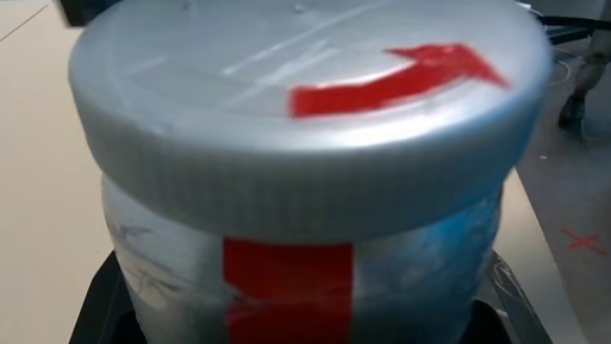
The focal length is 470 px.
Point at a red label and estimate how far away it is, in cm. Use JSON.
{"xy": [290, 300], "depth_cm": 6.2}
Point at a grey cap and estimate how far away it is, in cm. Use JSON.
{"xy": [229, 42], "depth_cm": 6.5}
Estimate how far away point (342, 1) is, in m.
0.071
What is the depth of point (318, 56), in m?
0.061
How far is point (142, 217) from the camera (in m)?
0.065
